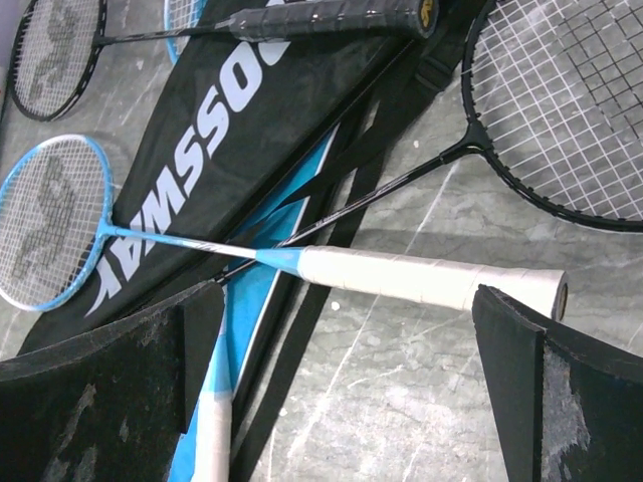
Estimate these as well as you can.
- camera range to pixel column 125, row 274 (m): 0.431
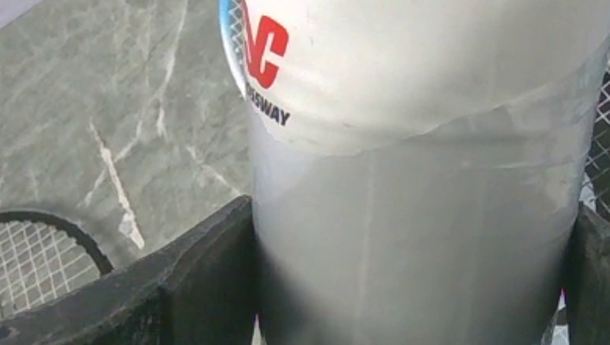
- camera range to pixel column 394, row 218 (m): 0.104
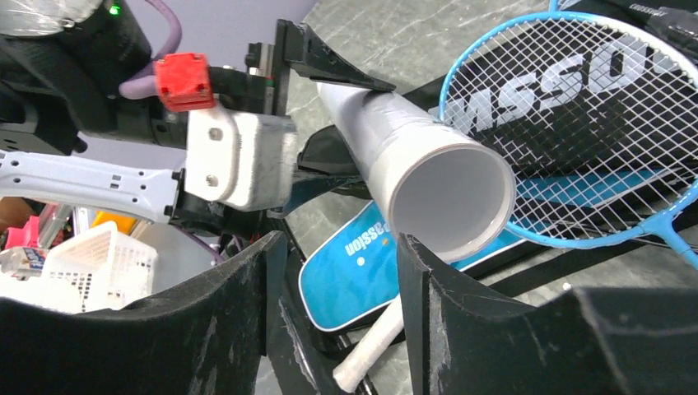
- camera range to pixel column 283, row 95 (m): 0.207
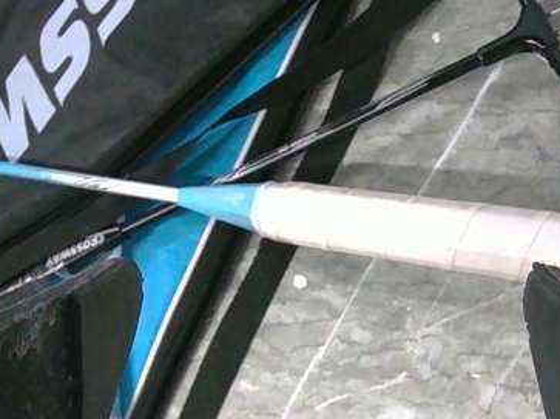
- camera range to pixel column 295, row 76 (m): 0.316
